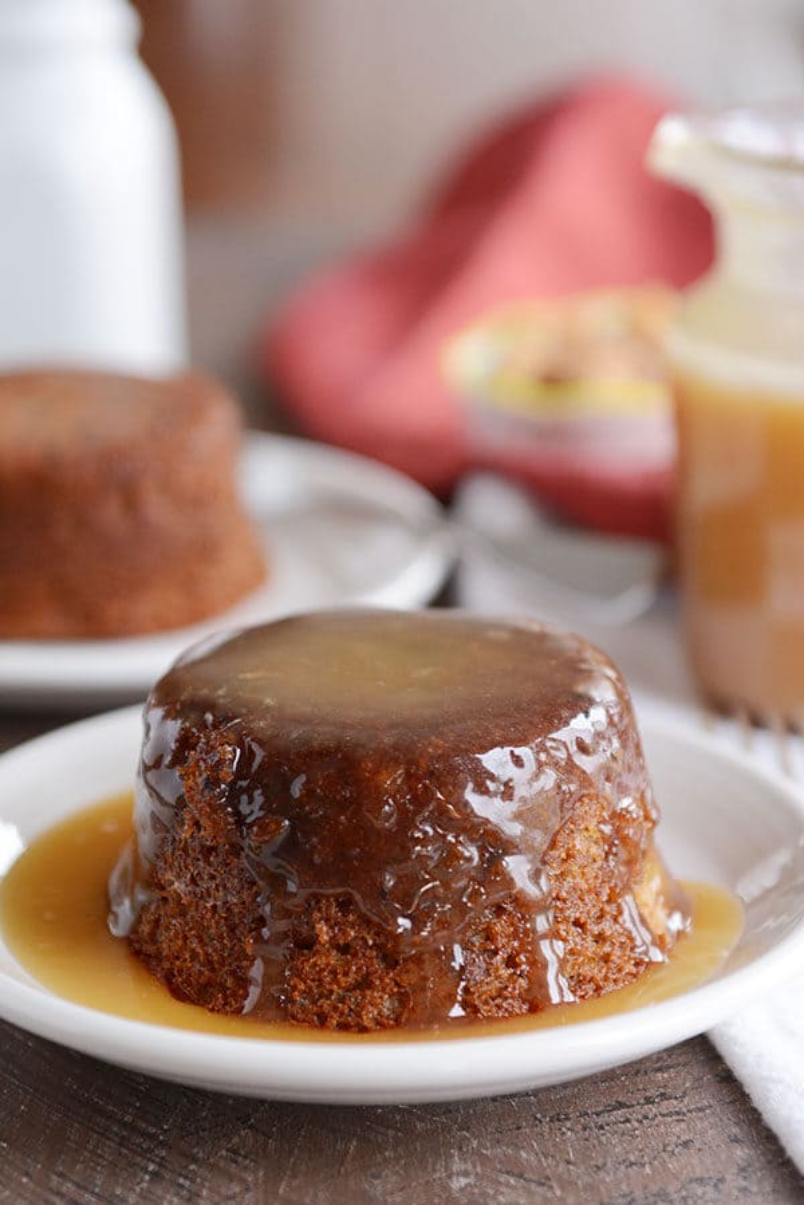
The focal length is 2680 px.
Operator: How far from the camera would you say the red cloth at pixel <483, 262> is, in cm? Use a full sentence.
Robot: Measured from the camera, the red cloth at pixel <483, 262> is 71.6 cm away.
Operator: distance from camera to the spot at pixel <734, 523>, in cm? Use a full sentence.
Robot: From where the picture was taken, the spot at pixel <734, 523> is about 51.4 cm away.
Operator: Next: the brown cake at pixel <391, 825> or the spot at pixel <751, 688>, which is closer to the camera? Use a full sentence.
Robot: In this photo, of the brown cake at pixel <391, 825> and the spot at pixel <751, 688>, the one closer to the camera is the brown cake at pixel <391, 825>.
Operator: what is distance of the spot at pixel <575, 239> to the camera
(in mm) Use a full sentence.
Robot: Looking through the camera, the spot at pixel <575, 239> is about 739 mm away.
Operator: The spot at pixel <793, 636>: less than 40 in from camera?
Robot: Yep.
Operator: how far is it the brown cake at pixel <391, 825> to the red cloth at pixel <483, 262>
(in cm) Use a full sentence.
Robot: Measured point to point, the brown cake at pixel <391, 825> and the red cloth at pixel <483, 262> are 34.6 cm apart.
